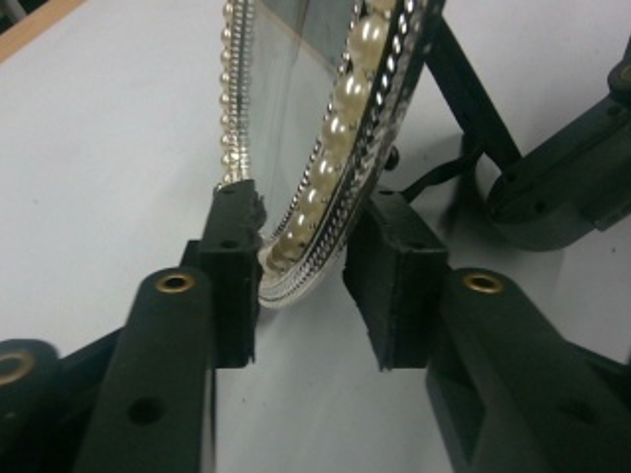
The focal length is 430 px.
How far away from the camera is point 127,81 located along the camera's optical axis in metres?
0.26

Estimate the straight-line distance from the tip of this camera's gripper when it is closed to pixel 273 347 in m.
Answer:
0.06

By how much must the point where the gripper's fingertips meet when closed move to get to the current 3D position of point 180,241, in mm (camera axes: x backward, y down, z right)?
(-74, 7, -53)

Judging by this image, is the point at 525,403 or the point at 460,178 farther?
the point at 460,178

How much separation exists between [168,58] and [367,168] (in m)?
0.25

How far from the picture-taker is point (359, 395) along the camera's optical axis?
137 mm

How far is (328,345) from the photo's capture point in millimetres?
148

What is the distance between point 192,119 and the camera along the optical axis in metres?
0.23

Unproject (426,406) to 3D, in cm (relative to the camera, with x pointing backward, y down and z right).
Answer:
(-13.3, 5.2, 3.3)

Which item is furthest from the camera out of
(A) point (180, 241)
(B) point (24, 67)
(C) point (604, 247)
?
(B) point (24, 67)

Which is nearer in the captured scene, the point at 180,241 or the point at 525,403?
the point at 525,403

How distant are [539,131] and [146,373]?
0.20 meters

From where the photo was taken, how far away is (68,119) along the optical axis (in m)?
0.25

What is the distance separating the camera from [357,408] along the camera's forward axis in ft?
0.44

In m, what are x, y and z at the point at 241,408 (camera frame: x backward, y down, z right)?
(-0.137, 0.056, -0.024)

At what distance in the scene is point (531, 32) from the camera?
239 mm

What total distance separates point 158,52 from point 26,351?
0.27 meters

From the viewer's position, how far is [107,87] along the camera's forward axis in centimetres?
26.1

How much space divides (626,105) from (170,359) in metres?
0.12

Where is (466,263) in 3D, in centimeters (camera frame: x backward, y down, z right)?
(-16.1, 1.0, 5.4)

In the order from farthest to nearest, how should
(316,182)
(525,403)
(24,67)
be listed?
1. (24,67)
2. (316,182)
3. (525,403)

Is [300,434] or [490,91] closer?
[300,434]

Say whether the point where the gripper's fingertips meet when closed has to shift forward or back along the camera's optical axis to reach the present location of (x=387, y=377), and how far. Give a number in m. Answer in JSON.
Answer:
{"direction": "forward", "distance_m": 0.032}

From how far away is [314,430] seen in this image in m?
0.13

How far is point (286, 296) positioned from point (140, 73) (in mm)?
228

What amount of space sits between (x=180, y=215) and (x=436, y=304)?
138 mm

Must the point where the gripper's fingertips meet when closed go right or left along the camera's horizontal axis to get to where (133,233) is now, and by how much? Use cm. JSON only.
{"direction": "left", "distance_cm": 7.8}
